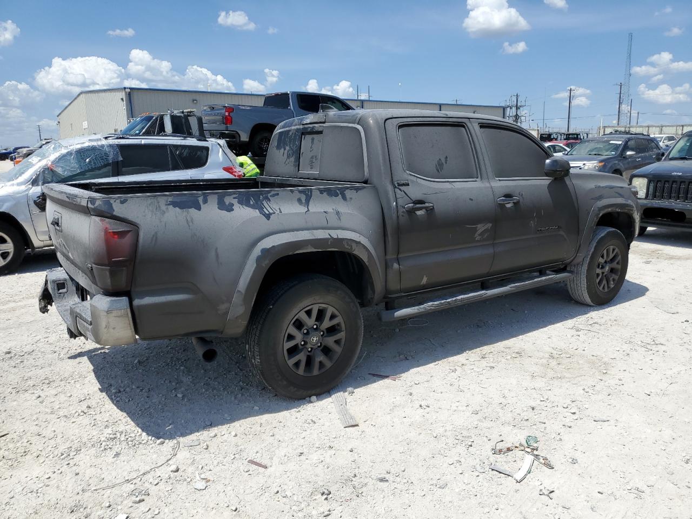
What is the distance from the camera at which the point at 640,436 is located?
313 centimetres

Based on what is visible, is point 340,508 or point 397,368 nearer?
point 340,508

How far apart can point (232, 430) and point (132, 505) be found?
774mm

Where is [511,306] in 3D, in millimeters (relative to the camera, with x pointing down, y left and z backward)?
(503, -1758, -5645)

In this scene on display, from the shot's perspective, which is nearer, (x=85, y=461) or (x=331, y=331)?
(x=85, y=461)

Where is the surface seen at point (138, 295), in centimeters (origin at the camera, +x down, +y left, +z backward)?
(21, 117, -299)

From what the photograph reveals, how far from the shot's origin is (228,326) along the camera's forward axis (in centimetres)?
326

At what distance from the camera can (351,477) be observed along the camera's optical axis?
2799 mm

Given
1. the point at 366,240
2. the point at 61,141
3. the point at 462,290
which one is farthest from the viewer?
the point at 61,141

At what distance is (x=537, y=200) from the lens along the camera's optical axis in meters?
4.71

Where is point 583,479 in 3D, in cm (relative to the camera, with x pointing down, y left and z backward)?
(114, -123, -274)

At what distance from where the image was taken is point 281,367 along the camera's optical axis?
11.2 ft

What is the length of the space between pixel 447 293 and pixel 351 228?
1.46m

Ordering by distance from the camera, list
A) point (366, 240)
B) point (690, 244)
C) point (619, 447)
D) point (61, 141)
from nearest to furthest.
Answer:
1. point (619, 447)
2. point (366, 240)
3. point (61, 141)
4. point (690, 244)

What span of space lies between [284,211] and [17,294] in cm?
464

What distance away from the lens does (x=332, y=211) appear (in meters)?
3.57

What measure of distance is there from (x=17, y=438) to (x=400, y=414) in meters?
2.33

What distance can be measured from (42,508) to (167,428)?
0.83 m

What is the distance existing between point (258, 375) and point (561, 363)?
240cm

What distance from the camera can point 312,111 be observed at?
1474 cm

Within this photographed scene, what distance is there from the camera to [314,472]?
284 cm

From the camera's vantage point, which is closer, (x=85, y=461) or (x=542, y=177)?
(x=85, y=461)

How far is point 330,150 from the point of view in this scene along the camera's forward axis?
429 centimetres
